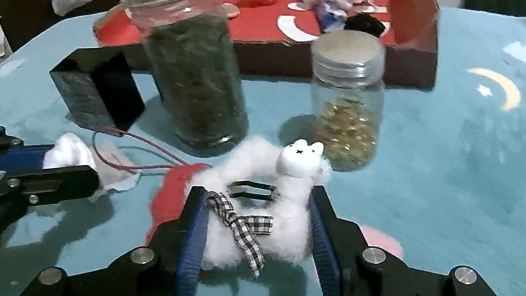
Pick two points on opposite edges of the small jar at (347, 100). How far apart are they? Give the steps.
True size ≈ 4.0 cm
Edges: (312, 100), (383, 101)
Size in the image = √((383 - 312)² + (101 - 100)²) = 71 px
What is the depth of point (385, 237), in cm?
14.5
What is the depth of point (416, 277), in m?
0.07
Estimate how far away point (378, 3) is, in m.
0.38
